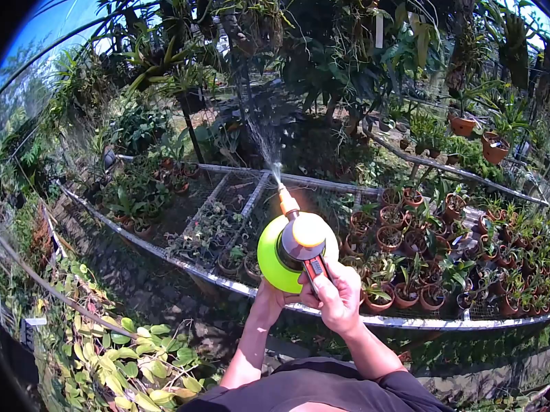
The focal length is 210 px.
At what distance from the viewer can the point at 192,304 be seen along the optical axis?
4.715ft

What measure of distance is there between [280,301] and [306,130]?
2.179m

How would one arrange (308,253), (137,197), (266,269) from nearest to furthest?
(308,253) → (266,269) → (137,197)

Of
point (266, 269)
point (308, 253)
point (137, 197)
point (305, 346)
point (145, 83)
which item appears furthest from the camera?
point (137, 197)

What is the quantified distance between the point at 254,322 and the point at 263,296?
0.213 feet

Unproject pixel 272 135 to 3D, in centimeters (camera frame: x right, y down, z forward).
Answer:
(-3.7, -73.0, 211.7)

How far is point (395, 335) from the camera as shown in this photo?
1.174 meters

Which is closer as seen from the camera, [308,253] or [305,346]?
[308,253]

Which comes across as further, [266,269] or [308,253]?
[266,269]

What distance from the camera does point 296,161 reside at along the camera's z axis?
2309 millimetres

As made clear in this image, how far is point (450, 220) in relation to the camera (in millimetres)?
909

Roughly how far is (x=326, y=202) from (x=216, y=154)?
1555 mm

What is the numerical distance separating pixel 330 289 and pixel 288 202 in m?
0.115

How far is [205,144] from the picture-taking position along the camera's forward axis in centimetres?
260.3

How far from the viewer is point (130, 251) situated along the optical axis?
5.944 feet

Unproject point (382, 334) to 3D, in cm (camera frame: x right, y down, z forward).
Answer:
(75.7, 93.3, 118.0)

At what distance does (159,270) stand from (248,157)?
1399 mm

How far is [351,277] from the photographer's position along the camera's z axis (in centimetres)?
23.5

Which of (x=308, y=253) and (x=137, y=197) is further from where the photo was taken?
(x=137, y=197)

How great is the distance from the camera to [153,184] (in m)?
1.470

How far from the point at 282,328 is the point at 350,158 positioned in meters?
1.895

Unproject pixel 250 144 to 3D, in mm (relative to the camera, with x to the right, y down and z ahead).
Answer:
(-255, -623, 2068)

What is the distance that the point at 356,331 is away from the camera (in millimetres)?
242
